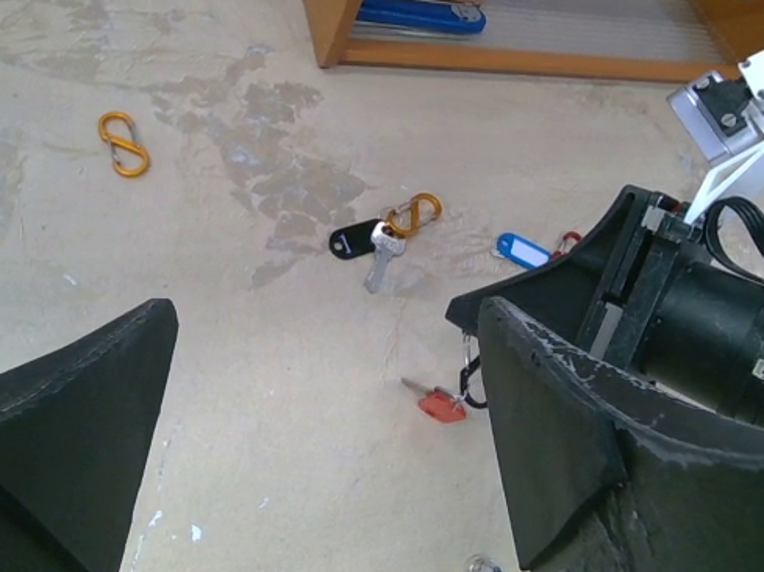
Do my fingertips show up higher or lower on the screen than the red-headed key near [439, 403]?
higher

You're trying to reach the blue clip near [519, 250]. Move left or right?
right

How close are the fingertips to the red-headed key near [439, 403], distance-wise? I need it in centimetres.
approximately 24.2 centimeters

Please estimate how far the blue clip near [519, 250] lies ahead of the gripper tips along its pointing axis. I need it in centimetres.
approximately 20.2 centimeters

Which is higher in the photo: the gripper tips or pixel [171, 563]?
the gripper tips

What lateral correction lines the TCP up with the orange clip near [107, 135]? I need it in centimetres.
left 15.7 centimeters

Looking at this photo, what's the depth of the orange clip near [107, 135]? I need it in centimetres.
approximately 40.1 centimeters

